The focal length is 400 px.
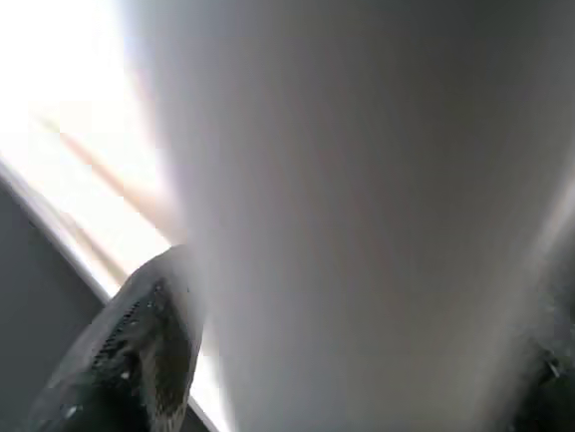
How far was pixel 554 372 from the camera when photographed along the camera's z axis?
0.063 meters

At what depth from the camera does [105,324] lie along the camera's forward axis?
0.065 m

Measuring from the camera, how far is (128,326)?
0.209 ft

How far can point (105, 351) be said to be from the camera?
0.060 m

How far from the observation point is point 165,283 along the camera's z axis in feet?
0.243

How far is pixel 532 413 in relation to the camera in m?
0.065

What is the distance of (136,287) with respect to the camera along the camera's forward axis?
72 mm
